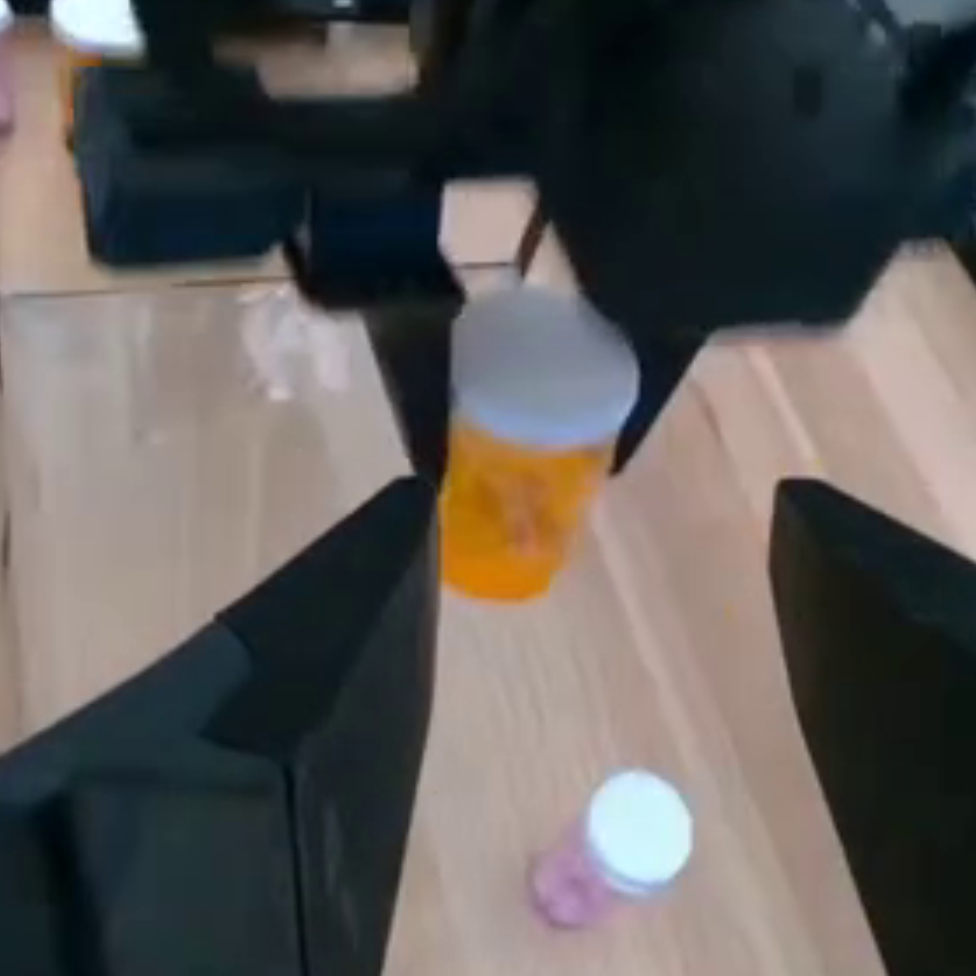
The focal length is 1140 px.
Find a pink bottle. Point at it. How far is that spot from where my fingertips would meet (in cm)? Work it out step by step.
Where the fingertips would meet: at (601, 548), depth ≈ 10.9 cm
Pink bottle: at (620, 851), depth ≈ 27.0 cm
Forward = object depth − fingertip depth = 27.0 − 10.9 = 16.1 cm
Right of the fingertips ≈ 2.0 cm
Down from the fingertips ≈ 10.0 cm
Total distance = √(forward² + right² + down²) = √(16.1² + 2.0² + 10.0²) = 19.1 cm
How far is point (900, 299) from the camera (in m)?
0.585
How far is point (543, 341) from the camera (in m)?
0.264
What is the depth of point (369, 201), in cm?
20.6
